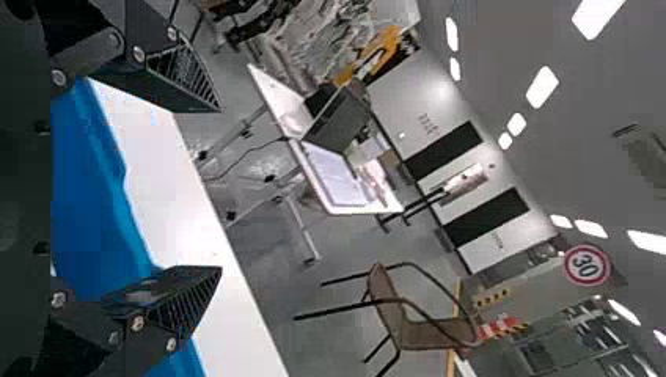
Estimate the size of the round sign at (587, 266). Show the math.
Physical size ≈ 44.8 cm
Endpoints: (587, 245), (587, 285)
Apparent size = 285 - 245 = 40 px
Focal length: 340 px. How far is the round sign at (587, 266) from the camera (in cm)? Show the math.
Depth = focal length × physical size / apparent size = 340 × 44.8 / 40 = 380.8 cm
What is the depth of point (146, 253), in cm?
25.8
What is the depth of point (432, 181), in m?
8.710
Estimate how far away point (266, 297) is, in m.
1.715
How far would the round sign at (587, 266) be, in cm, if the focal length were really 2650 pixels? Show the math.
Depth = focal length × physical size / apparent size = 2650 × 44.8 / 40 = 2968.0 cm
